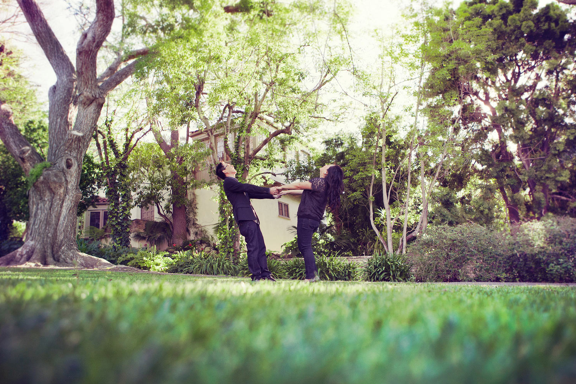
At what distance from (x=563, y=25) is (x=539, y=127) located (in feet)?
14.9

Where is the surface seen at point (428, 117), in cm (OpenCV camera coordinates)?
(528, -281, 1342)

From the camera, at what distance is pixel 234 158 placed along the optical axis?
13717 mm

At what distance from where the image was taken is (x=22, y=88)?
17.3m

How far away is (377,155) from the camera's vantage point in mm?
16345

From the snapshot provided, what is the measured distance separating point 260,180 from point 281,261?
5245 mm

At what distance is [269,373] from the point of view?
0.74 m

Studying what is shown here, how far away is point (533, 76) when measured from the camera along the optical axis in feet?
53.3

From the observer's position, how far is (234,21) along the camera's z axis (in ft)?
31.6

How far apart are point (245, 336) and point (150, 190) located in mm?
19266

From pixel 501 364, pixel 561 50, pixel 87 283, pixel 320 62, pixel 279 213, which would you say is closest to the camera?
pixel 501 364

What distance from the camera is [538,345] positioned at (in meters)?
0.96

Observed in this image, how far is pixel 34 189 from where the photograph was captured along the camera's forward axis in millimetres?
11285

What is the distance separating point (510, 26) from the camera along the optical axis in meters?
16.1

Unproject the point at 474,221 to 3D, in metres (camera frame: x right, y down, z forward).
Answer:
(8.49, 1.33, 16.18)

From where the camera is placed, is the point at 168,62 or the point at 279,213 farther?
the point at 279,213

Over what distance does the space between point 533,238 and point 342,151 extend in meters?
12.8

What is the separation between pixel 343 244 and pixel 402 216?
4.06 m

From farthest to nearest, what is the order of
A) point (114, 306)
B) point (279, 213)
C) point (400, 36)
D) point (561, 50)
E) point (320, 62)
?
point (279, 213), point (561, 50), point (400, 36), point (320, 62), point (114, 306)

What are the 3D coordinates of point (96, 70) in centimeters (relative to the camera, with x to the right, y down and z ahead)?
(-656, -418, 1219)

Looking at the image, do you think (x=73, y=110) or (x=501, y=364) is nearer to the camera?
(x=501, y=364)

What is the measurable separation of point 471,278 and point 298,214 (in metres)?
4.97

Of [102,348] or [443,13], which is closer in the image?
[102,348]
